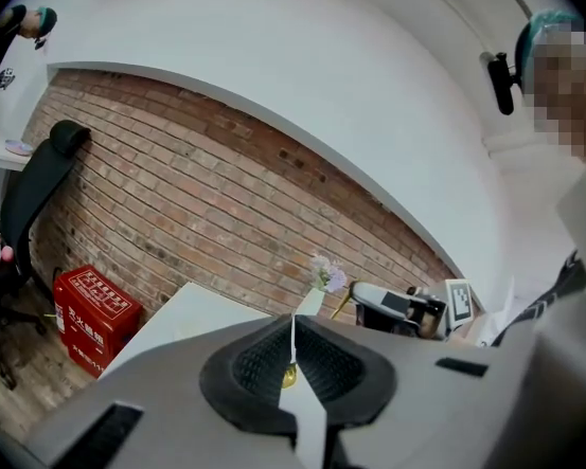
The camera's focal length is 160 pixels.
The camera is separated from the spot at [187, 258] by 56.2 cm.
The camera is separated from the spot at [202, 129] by 53.6 cm.
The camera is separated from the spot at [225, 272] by 60.1 cm.
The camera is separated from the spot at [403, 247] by 81.0 cm.
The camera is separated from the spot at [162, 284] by 54.2 cm.
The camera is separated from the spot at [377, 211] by 74.6 cm.
